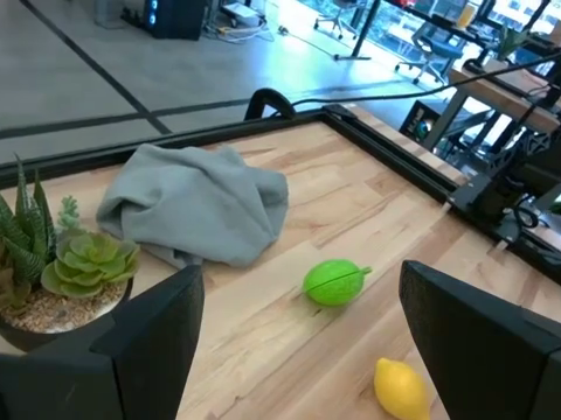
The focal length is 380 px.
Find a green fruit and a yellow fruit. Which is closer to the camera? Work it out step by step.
Green fruit: pixel (333, 281), depth: about 40.1 cm
Yellow fruit: pixel (397, 383), depth: about 33.2 cm
Comparison: 33.2 < 40.1
Answer: yellow fruit
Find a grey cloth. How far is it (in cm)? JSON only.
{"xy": [195, 204], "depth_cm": 39.9}
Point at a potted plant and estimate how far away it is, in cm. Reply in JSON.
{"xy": [8, 256], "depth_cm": 24.2}
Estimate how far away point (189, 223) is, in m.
0.389
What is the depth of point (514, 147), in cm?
60.6
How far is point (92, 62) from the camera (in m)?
2.609
